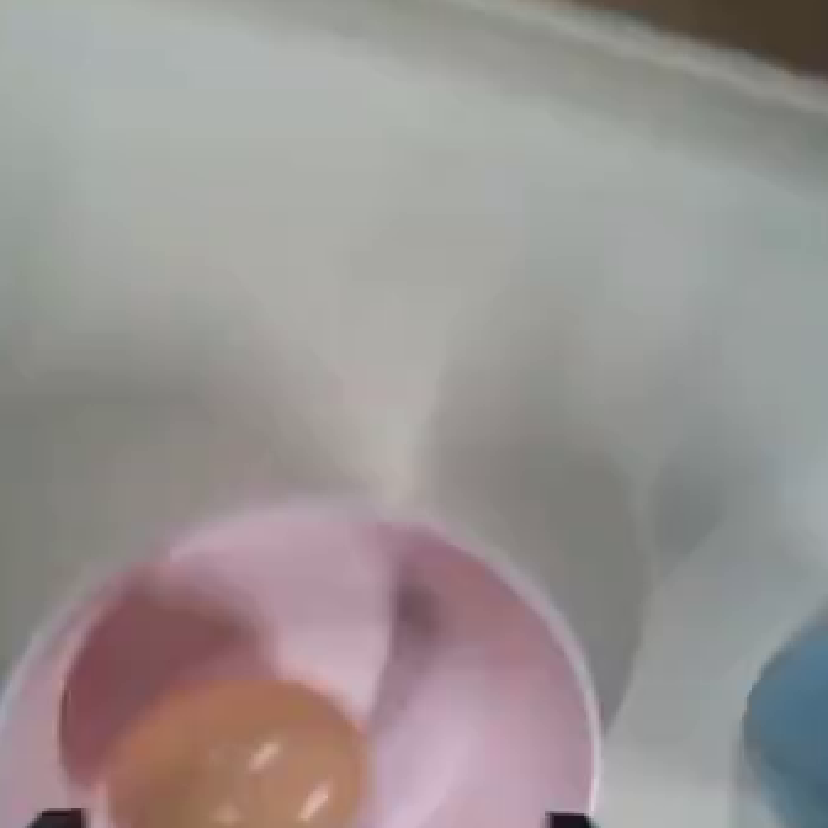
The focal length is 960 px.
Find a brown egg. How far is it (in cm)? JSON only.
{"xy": [237, 782], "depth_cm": 20.3}
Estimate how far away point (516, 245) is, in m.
0.209
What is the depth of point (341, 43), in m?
0.193
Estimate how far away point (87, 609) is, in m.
0.200
